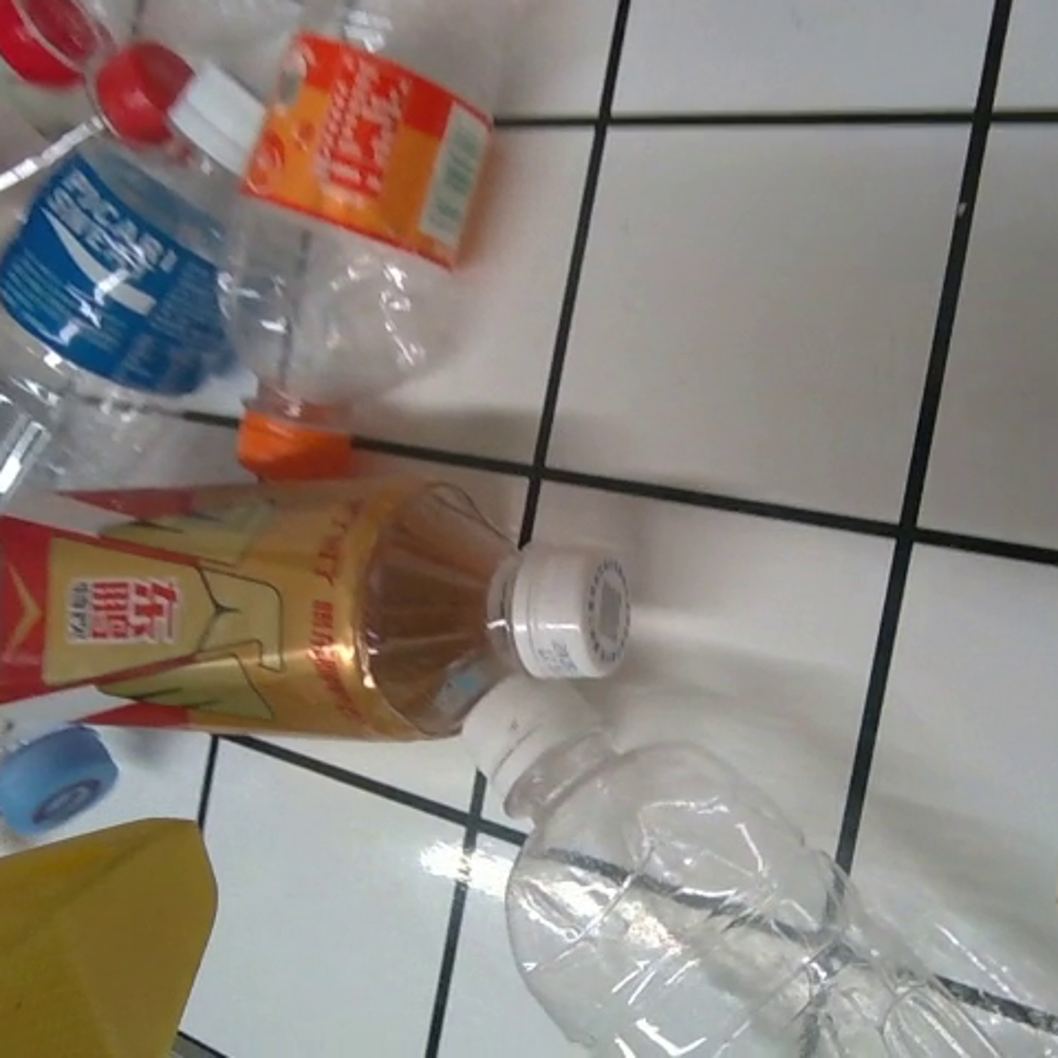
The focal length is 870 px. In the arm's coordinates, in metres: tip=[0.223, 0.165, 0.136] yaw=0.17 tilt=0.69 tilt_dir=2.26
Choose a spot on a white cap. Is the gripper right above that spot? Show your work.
White cap: at (567, 616)
Spot straight below the gripper: (830, 734)
Gap right in the image ≈ -0.046 m
Gap up in the image ≈ 0.029 m
Image right, in the arm's axes = (cos(yaw), sin(yaw)) = (cos(0.17), sin(0.17)) = (0.986, 0.169)
Image up, in the arm's axes = (-sin(yaw), cos(yaw)) = (-0.169, 0.986)
Move = gap right × image right + gap up × image up = -0.046 × (0.986, 0.169) + 0.029 × (-0.169, 0.986) = (-0.050, 0.021) m
Goal = tip + move = (0.223, 0.165) + (-0.050, 0.021) = (0.173, 0.186) m
Length of the move = √((-0.050)² + 0.021²) = 0.054 m
Lined up (within 0.02 m)? 0.054 ≥ 0.02, so no
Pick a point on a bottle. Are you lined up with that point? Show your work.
Bottle: at (338, 287)
Spot straight below the gripper: (830, 734)
Gap right in the image ≈ -0.113 m
Gap up in the image ≈ 0.116 m
Image right, in the arm's axes = (cos(yaw), sin(yaw)) = (cos(0.17), sin(0.17)) = (0.986, 0.169)
Image up, in the arm's axes = (-sin(yaw), cos(yaw)) = (-0.169, 0.986)
Move = gap right × image right + gap up × image up = -0.113 × (0.986, 0.169) + 0.116 × (-0.169, 0.986) = (-0.131, 0.095) m
Goal = tip + move = (0.223, 0.165) + (-0.131, 0.095) = (0.092, 0.260) m
Length of the move = √((-0.131)² + 0.095²) = 0.162 m
Lined up (within 0.02 m)? 0.162 ≥ 0.02, so no
